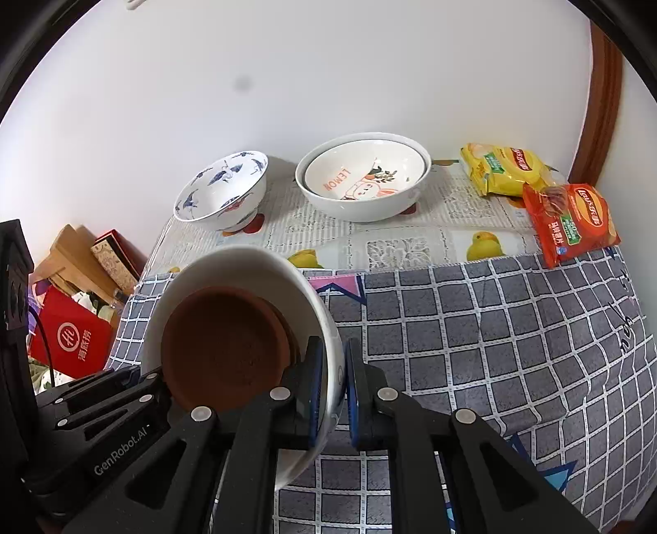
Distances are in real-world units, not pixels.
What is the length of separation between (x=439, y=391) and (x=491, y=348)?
73 millimetres

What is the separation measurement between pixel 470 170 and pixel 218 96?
0.451 meters

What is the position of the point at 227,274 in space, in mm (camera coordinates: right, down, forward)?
(-57, 4, 135)

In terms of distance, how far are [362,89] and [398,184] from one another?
0.582 ft

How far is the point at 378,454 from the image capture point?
181 millimetres

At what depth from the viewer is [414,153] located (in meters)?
0.349

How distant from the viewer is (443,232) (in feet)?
1.022

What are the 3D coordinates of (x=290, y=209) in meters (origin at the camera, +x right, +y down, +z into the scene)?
(-0.064, -0.098, 0.418)

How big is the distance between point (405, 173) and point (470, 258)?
0.563ft

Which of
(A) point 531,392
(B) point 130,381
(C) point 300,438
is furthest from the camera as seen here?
(A) point 531,392

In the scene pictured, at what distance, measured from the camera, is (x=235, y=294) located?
4.59 inches

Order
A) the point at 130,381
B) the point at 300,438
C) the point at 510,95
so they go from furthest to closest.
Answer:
1. the point at 510,95
2. the point at 130,381
3. the point at 300,438

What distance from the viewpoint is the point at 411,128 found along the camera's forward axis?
0.390m

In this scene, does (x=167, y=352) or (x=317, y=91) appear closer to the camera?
(x=167, y=352)

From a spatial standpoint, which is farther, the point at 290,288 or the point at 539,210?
the point at 539,210

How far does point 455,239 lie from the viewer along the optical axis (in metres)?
0.302

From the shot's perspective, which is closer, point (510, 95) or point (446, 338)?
point (446, 338)

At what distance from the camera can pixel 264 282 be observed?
132mm

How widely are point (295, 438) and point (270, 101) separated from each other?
1.507ft

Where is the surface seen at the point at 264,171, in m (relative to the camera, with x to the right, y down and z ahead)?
(-0.096, -0.144, 0.357)

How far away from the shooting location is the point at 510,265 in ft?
0.855

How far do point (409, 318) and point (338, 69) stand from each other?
0.385 meters

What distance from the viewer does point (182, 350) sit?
0.113 meters
